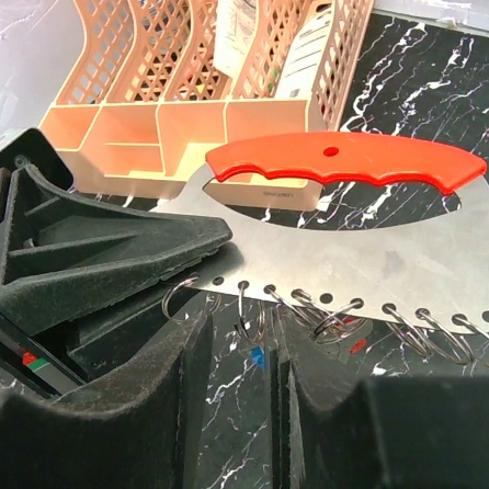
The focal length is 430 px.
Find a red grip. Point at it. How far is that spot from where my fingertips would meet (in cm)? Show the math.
Where the fingertips would meet: at (237, 315), depth: about 14.9 cm
Red grip: at (327, 158), depth: about 17.7 cm
Ahead = object depth - fingertip depth = 17.7 - 14.9 = 2.8 cm
Right of the fingertips: about 3.5 cm
Down from the fingertips: about -6.1 cm
Total distance = sqrt(ahead^2 + right^2 + down^2) = sqrt(2.8^2 + 3.5^2 + (-6.1)^2) = 7.6 cm
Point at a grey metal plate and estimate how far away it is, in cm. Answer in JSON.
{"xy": [451, 263], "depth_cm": 13.7}
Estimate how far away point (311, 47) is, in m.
0.480
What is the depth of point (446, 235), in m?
0.143
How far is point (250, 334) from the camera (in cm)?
39.4
